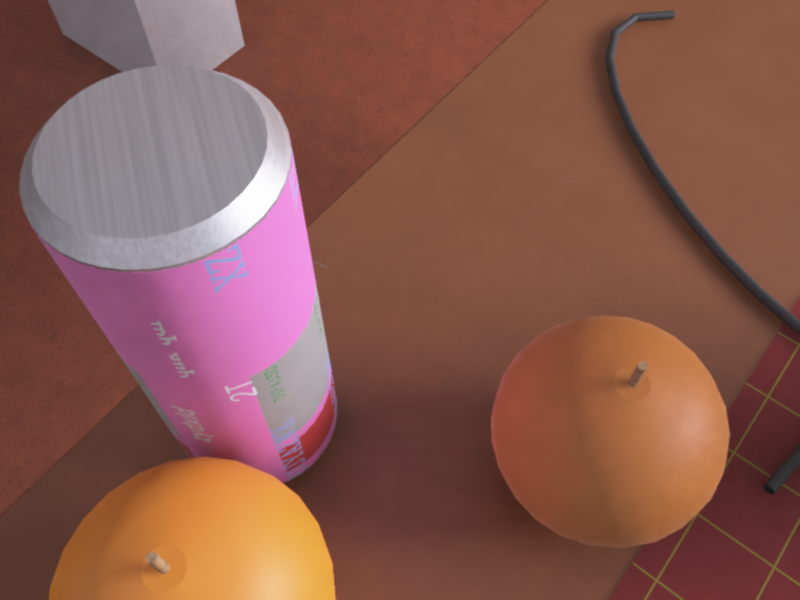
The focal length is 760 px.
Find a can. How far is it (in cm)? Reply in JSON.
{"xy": [192, 257], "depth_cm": 13.8}
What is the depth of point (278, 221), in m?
0.150
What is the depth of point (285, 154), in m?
0.151
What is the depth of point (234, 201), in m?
0.140
